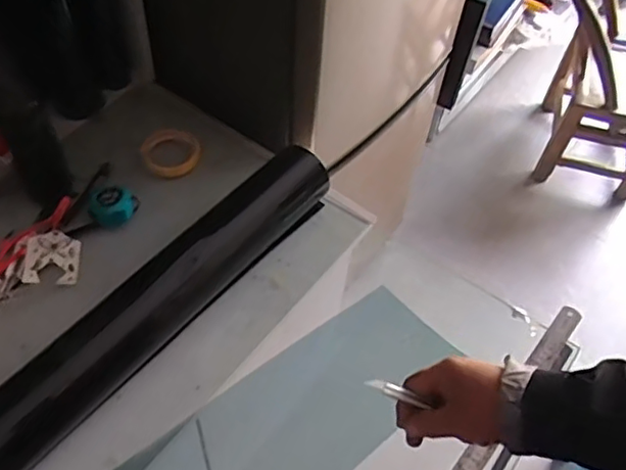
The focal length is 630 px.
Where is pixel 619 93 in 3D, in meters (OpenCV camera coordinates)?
(0.854, -0.395, 1.824)

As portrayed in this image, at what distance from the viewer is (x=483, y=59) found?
1.851 metres

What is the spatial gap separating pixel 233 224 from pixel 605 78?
1.344 meters

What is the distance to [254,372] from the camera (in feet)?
2.838

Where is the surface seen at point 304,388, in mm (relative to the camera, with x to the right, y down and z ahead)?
(-11, 205, 840)

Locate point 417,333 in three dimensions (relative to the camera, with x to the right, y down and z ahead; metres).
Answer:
(0.140, 0.134, 0.866)

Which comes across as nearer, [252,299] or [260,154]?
[252,299]

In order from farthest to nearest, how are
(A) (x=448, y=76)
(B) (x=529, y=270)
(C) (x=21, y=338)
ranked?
(B) (x=529, y=270) → (A) (x=448, y=76) → (C) (x=21, y=338)

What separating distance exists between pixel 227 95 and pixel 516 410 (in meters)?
0.956

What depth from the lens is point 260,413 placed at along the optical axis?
2.717 ft

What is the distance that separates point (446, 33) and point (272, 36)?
107.1 cm

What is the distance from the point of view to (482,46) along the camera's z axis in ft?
5.878

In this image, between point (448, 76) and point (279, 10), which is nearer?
point (279, 10)

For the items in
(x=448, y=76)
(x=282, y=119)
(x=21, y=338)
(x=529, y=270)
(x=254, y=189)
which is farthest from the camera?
(x=529, y=270)

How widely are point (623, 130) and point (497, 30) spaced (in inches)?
17.46

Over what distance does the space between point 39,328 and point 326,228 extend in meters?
0.454

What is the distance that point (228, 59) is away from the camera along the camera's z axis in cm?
122.5

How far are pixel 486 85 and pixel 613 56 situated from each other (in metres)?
0.380

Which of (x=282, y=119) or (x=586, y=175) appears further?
(x=586, y=175)

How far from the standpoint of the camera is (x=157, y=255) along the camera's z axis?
0.990m

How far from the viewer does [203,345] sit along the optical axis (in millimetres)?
874

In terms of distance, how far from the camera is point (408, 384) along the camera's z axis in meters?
0.606

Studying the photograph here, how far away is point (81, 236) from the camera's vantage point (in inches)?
37.22
